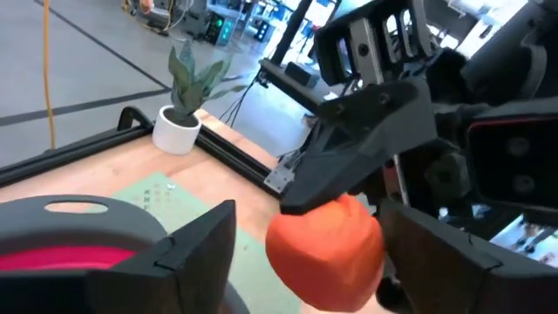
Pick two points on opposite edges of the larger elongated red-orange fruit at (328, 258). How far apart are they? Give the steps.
Actual size ≈ 3.7 cm
Opposite edges: (277, 274), (382, 243)
Size in the image = √((382 - 277)² + (274 - 243)²) = 109 px
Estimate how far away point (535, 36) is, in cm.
16.2
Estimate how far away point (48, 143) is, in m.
1.582
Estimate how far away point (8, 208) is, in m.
0.161
